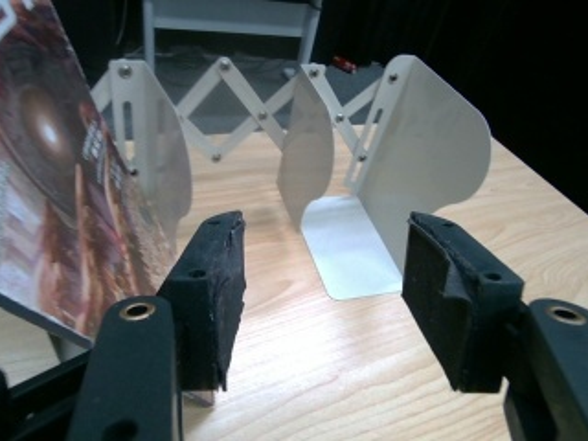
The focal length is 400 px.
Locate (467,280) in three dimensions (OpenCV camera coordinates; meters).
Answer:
(0.033, 0.011, 0.075)

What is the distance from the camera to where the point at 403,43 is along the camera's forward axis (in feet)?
8.55

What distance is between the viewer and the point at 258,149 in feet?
1.63

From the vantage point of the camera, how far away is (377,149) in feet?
1.40

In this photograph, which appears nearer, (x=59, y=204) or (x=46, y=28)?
(x=59, y=204)

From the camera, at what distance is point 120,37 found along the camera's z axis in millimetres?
1552

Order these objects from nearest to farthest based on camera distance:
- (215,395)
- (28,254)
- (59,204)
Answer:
(28,254) < (59,204) < (215,395)

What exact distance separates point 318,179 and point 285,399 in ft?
0.55

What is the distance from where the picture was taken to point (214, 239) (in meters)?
0.09

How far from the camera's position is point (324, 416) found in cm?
28.6

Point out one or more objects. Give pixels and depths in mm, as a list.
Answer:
- expanding metal book rack [412, 157]: 375 mm
- glossy magazine [26, 175]: 178 mm

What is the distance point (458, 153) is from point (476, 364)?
27.5cm

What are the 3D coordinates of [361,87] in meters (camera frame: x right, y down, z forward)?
(0.386, -0.771, 2.307)

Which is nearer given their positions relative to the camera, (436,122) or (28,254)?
(28,254)

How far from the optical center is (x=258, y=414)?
277mm

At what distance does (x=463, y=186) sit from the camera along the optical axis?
31.7 cm

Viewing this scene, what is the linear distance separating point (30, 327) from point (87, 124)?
0.503 feet

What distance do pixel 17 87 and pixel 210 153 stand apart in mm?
184
